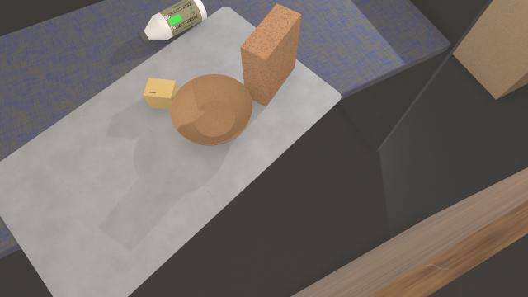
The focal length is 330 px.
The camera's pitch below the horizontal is 66 deg.
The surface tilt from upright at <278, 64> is 0 deg.
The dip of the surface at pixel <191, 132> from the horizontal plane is 41 deg.
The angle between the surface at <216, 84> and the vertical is 41 deg.
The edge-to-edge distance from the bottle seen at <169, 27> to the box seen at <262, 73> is 0.205 meters.
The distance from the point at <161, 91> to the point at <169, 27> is 0.188 meters.
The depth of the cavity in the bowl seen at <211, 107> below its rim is 0.046 meters.
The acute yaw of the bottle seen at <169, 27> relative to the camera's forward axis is 54 deg.
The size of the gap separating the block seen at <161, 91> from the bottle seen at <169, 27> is 0.124 meters.
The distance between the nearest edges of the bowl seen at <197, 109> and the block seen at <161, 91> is 0.007 meters.
